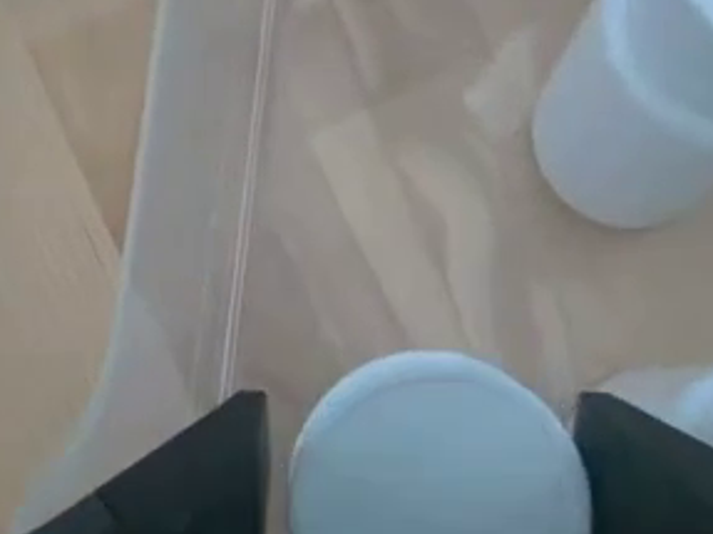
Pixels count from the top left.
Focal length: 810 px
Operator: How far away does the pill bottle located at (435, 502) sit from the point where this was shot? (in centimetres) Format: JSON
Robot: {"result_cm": 9.0}
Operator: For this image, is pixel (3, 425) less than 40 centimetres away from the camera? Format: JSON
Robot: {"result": true}
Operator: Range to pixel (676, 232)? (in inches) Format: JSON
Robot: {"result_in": 6.8}
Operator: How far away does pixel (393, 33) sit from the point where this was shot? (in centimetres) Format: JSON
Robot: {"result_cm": 18.5}
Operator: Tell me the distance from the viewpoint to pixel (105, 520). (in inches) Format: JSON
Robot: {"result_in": 2.7}
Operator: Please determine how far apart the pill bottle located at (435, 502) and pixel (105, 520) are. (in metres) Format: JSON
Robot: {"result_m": 0.037}
